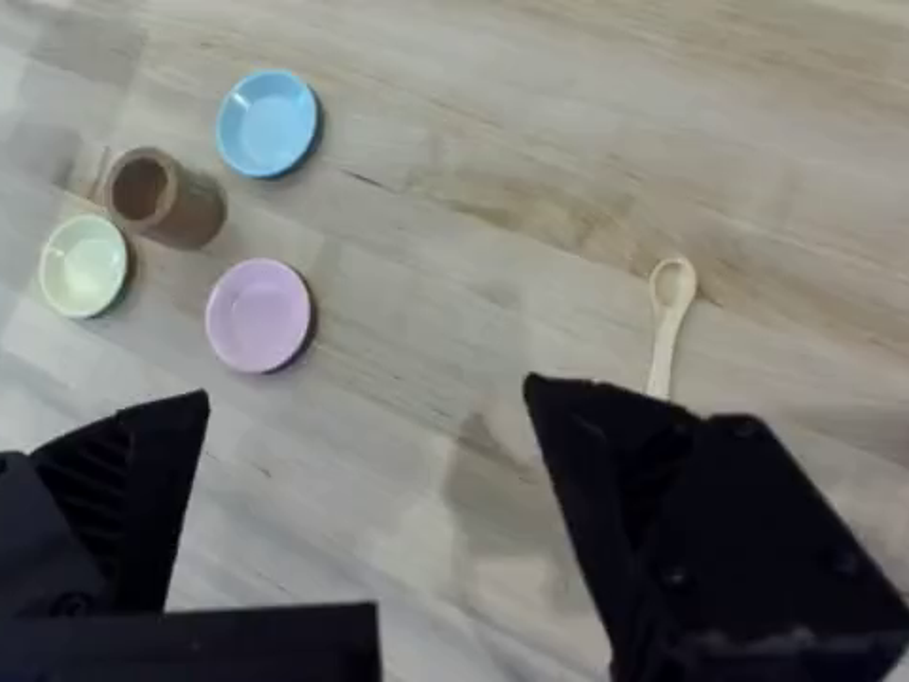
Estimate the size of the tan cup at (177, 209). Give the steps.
True size ≈ 8.2 cm
Edges: (109, 172), (217, 232)
Size in the image = √((217 − 109)² + (232 − 172)²) = 124 px
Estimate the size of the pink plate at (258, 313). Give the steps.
True size ≈ 7.7 cm
Edges: (259, 260), (259, 372)
Size in the image = 372 − 260 = 112 px
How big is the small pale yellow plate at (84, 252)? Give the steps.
True size ≈ 8.0 cm
Edges: (83, 215), (83, 317)
Size in the image = 317 − 215 = 102 px
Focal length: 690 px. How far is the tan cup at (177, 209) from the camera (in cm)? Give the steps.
Distance from the camera = focal length × true size / size in the image = 690 × 8.2 / 124 = 45.6 cm
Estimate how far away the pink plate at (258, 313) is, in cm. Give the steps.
Distance from the camera = focal length × true size / size in the image = 690 × 7.7 / 112 = 47.4 cm
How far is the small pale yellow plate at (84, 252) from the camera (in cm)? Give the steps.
Distance from the camera = focal length × true size / size in the image = 690 × 8.0 / 102 = 54.1 cm
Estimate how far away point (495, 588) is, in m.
0.414
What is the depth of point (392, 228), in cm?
46.3
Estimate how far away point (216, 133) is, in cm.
50.3
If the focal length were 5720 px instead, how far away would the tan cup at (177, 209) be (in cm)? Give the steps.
Distance from the camera = focal length × true size / size in the image = 5720 × 8.2 / 124 = 378.3 cm
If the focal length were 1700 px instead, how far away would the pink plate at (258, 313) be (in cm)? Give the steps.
Distance from the camera = focal length × true size / size in the image = 1700 × 7.7 / 112 = 116.9 cm
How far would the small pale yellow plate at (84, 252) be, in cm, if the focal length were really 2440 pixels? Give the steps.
Distance from the camera = focal length × true size / size in the image = 2440 × 8.0 / 102 = 191.4 cm
